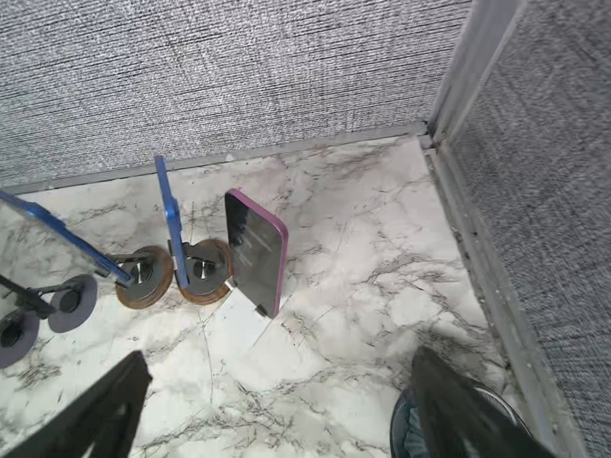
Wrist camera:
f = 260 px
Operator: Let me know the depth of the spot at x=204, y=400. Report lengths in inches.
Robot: The camera is 12.0 in from the spot at x=204, y=400.
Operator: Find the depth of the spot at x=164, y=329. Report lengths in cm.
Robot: Roughly 34.2 cm from the viewpoint.
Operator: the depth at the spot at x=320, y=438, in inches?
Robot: 11.3 in.
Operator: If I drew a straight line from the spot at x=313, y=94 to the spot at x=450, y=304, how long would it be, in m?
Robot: It's about 0.344 m.
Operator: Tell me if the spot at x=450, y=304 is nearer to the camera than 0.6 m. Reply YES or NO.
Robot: YES
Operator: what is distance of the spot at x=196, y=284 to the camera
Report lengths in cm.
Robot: It's roughly 35.5 cm from the lens.
